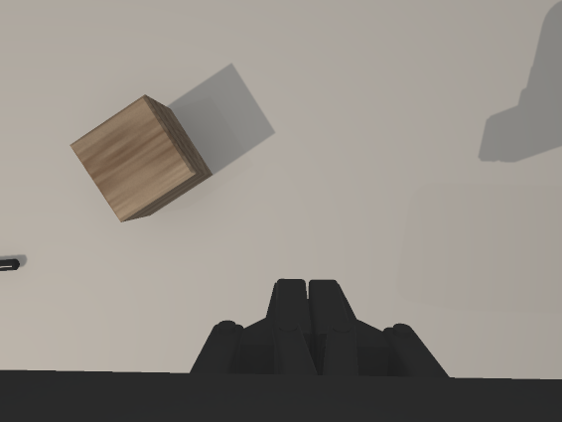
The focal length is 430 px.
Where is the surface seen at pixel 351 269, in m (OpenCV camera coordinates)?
(0.043, 0.036, 0.259)

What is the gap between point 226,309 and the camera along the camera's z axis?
10.37 inches

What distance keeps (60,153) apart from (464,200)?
0.24 meters

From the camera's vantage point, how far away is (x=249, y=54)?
252mm

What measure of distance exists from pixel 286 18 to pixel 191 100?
73 millimetres

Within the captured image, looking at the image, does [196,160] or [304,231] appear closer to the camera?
[196,160]

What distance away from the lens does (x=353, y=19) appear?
0.25m

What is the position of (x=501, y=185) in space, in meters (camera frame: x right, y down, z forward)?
(0.131, -0.015, 0.251)

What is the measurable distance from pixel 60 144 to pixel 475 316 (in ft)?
0.90

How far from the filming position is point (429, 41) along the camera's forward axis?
0.25 meters

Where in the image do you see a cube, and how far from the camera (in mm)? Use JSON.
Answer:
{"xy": [141, 159], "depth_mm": 212}

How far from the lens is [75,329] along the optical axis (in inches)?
10.56

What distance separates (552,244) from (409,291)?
0.291ft

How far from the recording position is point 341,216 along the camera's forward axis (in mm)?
257

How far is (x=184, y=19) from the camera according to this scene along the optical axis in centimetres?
25.2

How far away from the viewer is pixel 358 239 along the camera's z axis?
257mm

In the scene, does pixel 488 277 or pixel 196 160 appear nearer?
pixel 196 160
